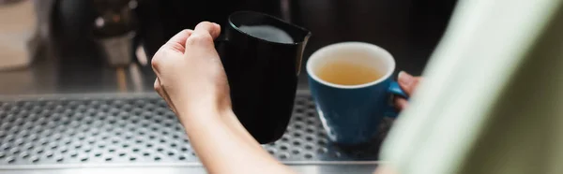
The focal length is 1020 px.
Straight-line distance, the blue cup at (353, 99) to the black milk jug at (262, 70)?
A) 10.7 inches
B) 2.7 inches
C) 5.4 inches
D) 21.3 inches
C)
Before the grasp: does the black milk jug fit within a 1 inch grip aperture?
A) Yes
B) No
B)
Can the hand, opened 1.9 inches, get around the blue cup?
A) Yes
B) No
B)
longest dimension the black milk jug
A) 0.5 inches
B) 2.3 inches
C) 1.1 inches
D) 4.8 inches
D)
what depth is the blue cup at
A) 40.7 inches
B) 171.4 inches
C) 65.7 inches
D) 106.1 inches
A)
